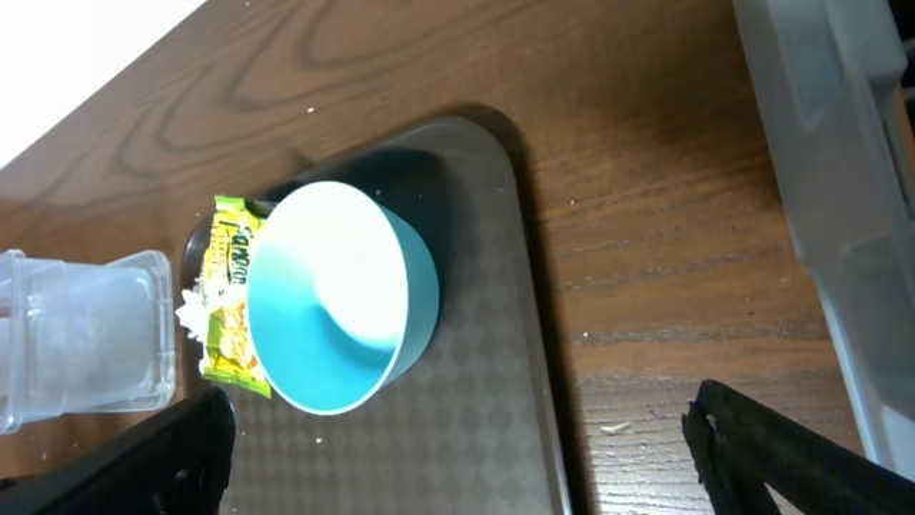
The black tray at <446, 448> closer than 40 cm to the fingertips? Yes
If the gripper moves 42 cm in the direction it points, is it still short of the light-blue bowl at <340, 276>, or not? No
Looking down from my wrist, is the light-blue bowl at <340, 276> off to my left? Yes
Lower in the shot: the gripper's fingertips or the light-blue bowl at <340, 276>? The gripper's fingertips
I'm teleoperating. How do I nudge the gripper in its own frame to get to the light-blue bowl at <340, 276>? Left 7.2 cm / down 6.3 cm / forward 18.9 cm
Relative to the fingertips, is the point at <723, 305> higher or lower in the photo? Higher
